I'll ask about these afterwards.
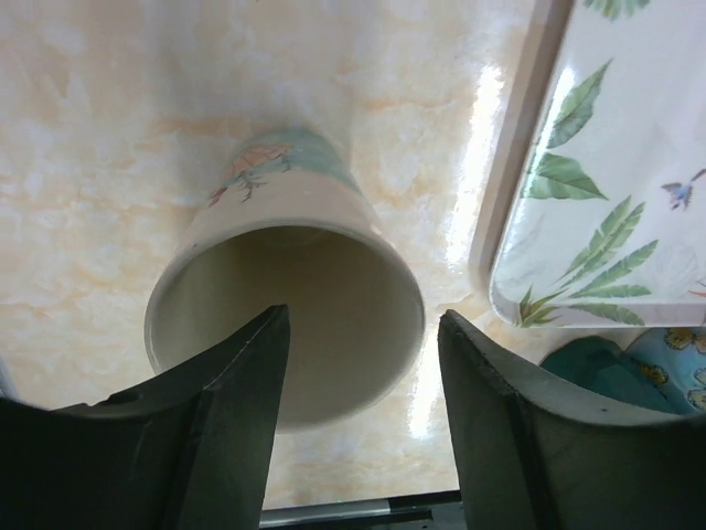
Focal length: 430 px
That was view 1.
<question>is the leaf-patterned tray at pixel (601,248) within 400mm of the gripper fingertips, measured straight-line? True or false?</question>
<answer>True</answer>
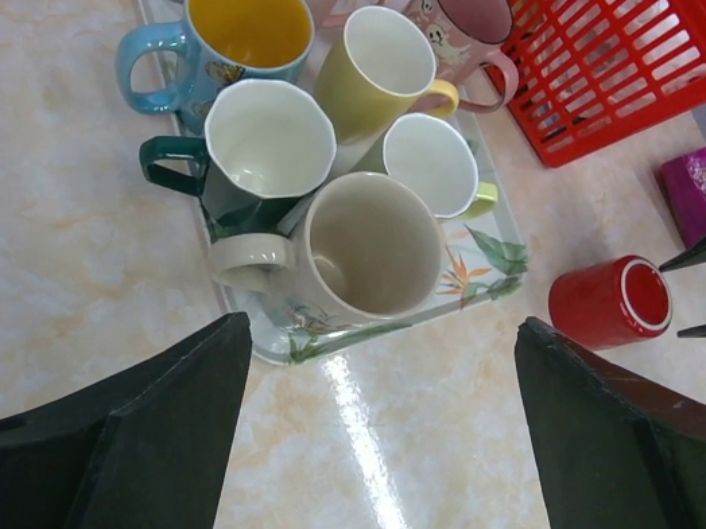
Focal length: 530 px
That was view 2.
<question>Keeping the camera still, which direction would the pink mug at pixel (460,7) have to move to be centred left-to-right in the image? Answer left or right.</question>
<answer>Left</answer>
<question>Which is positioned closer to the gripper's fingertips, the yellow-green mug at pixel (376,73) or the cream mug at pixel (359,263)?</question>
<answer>The cream mug</answer>
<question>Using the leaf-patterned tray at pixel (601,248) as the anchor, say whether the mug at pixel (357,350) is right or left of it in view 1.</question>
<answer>Left</answer>
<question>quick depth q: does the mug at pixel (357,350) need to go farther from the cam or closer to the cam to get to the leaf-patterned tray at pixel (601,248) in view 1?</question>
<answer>Farther</answer>
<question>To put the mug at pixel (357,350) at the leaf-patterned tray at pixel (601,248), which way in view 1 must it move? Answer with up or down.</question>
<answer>Up</answer>
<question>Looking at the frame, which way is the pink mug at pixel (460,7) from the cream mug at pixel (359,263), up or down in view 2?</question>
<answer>Up</answer>
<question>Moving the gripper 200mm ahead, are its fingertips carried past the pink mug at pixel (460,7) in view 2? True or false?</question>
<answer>False</answer>
